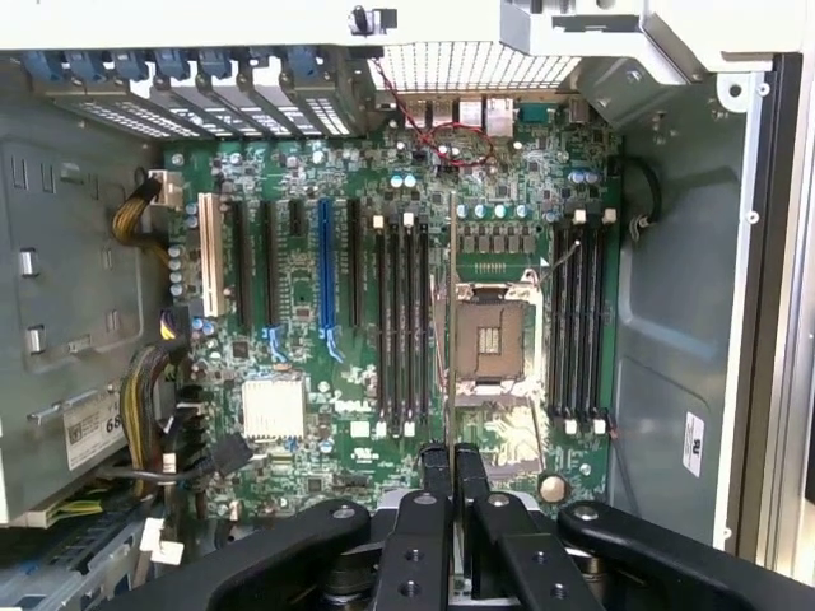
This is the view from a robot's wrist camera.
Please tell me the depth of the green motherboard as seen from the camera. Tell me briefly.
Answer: Approximately 36 centimeters.
